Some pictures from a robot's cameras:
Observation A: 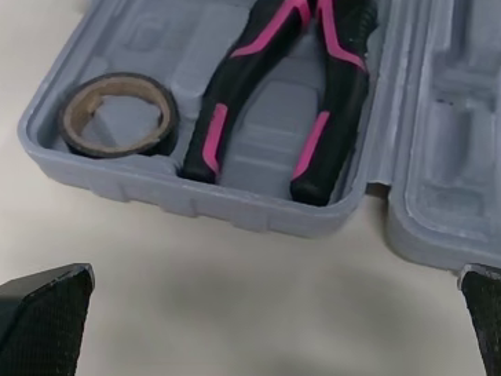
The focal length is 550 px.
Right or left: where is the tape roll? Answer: left
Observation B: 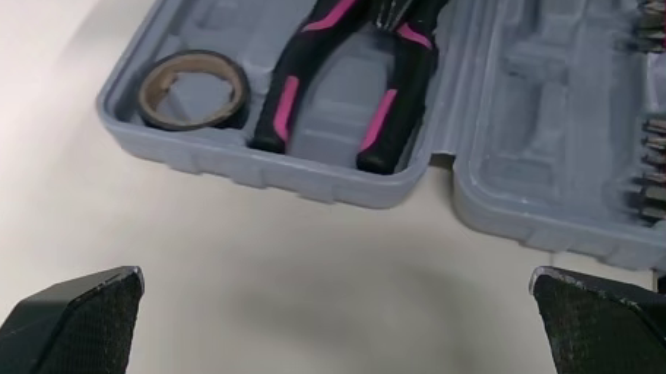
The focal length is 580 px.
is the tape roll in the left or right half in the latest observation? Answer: left
